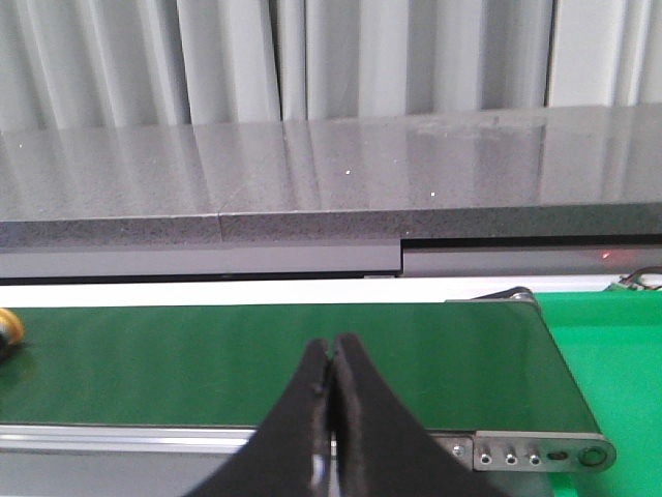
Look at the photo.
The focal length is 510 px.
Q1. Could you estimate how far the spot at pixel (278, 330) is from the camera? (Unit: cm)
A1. 42.5 centimeters

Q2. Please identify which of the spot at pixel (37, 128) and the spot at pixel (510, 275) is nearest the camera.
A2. the spot at pixel (510, 275)

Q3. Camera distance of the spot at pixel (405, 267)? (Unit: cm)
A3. 63.9 centimeters

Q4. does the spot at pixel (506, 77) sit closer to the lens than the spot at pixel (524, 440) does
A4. no

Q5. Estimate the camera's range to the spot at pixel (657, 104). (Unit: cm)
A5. 109.1 centimeters

